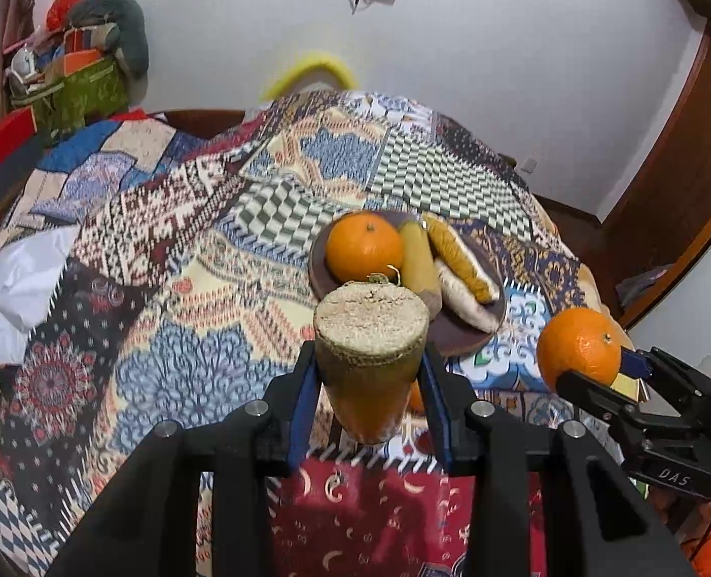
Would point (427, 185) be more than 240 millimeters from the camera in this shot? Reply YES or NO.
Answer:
YES.
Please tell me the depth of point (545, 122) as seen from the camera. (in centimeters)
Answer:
127.3 centimeters.
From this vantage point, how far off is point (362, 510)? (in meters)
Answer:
0.154 meters.
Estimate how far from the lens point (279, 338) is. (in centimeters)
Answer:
22.3 centimeters.
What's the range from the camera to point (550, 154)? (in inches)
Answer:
56.6 inches.
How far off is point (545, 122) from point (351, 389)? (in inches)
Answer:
71.0 inches.
